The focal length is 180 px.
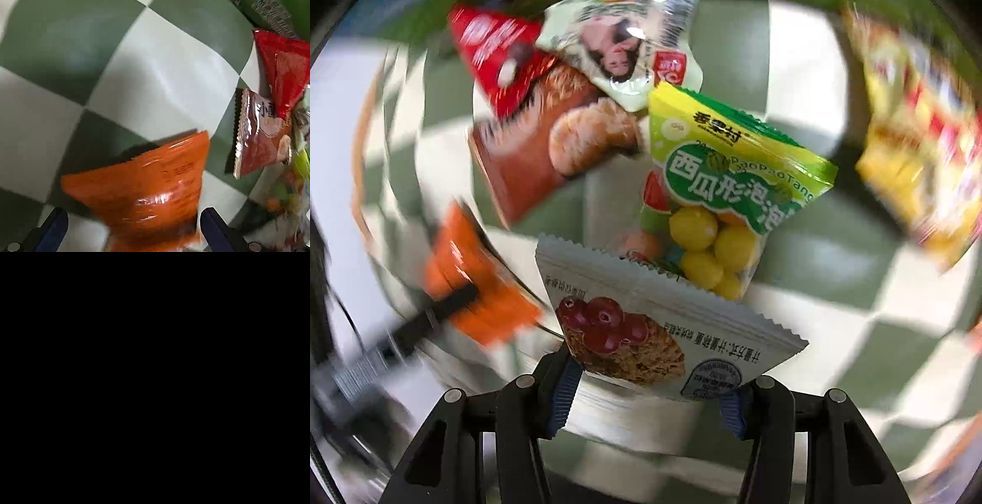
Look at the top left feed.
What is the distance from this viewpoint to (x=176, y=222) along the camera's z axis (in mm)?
98

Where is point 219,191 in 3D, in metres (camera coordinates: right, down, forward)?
(0.045, 0.043, 0.115)

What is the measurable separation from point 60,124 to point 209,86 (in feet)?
0.275

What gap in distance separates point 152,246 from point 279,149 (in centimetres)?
11.8

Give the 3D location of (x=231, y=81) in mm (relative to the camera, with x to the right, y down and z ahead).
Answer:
(49, -30, 107)

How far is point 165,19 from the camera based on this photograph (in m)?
0.095

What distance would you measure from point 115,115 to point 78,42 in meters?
0.045

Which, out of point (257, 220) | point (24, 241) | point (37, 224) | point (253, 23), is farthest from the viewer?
point (257, 220)

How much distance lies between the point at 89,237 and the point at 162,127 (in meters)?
0.080

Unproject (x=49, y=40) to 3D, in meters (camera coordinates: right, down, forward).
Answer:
(-0.054, -0.049, 0.079)

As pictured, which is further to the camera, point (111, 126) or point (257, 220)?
point (257, 220)

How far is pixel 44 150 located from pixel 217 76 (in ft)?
0.346

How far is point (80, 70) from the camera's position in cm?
8.4

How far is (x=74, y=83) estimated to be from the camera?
8.3 centimetres

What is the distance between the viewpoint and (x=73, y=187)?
77 mm

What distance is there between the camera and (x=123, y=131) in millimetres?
92

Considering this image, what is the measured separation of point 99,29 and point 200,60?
0.059 metres

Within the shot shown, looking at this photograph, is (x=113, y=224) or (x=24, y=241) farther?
(x=113, y=224)

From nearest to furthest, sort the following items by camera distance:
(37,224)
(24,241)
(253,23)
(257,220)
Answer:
(24,241) → (37,224) → (253,23) → (257,220)

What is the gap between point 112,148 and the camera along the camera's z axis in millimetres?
90

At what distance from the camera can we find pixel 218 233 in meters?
0.081

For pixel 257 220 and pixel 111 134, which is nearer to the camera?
pixel 111 134

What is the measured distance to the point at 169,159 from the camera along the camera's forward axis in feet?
0.292
